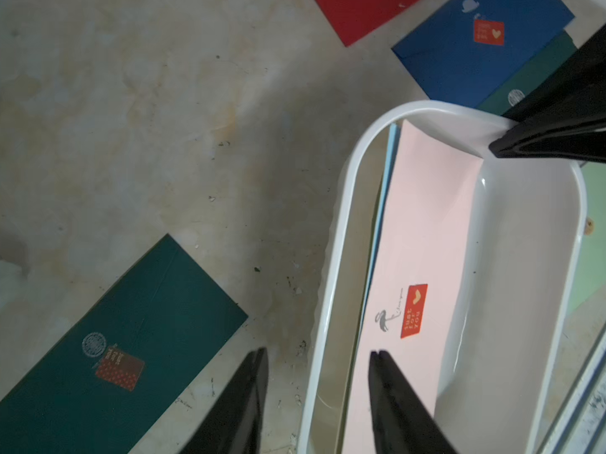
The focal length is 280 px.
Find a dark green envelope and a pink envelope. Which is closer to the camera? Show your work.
Dark green envelope: pixel (169, 318), depth ≈ 26.5 cm
Pink envelope: pixel (414, 289), depth ≈ 17.8 cm
Compare the depths: 17.8 < 26.5
Closer to the camera: pink envelope
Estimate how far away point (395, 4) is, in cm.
33.2
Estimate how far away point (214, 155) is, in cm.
28.8
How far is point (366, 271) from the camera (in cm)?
14.9
